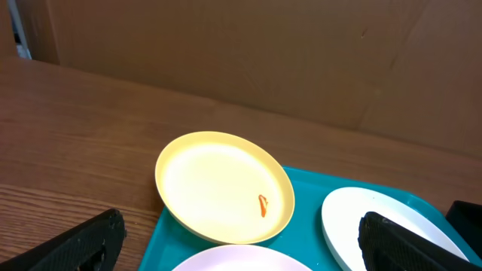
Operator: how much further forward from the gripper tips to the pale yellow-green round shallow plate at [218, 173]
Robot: Roughly 8.7 in ahead of the tips.
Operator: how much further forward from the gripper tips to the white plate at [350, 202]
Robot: Roughly 8.4 in ahead of the tips.
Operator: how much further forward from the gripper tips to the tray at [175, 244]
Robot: Roughly 4.3 in ahead of the tips.
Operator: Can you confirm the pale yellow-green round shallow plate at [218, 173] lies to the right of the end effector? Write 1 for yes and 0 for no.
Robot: 0
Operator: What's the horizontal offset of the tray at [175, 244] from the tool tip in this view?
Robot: It's 2.8 in left.
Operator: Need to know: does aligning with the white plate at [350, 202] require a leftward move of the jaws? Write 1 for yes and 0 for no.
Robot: 0
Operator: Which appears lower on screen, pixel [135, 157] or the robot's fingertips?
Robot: In the frame, the robot's fingertips appear lower than pixel [135, 157].
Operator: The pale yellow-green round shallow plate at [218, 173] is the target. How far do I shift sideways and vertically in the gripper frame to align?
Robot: Move 1.3 in left and 5.1 in down.
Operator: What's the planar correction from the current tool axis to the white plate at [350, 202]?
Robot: It's 6.4 in right and 6.9 in down.
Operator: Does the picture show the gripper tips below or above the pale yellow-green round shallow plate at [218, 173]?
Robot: The gripper tips appear below the pale yellow-green round shallow plate at [218, 173] in the picture.
